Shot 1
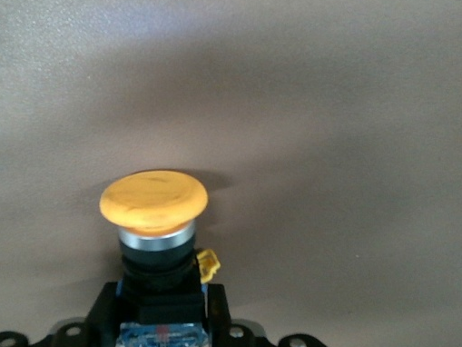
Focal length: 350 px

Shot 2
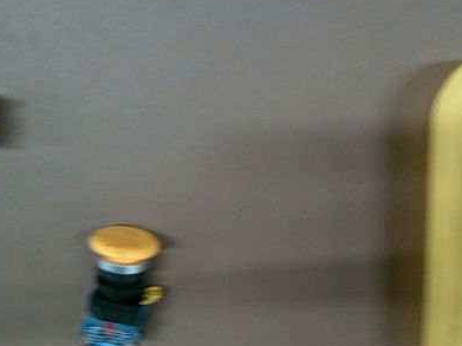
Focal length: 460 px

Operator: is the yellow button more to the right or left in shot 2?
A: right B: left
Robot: B
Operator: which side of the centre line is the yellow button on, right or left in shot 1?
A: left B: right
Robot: A
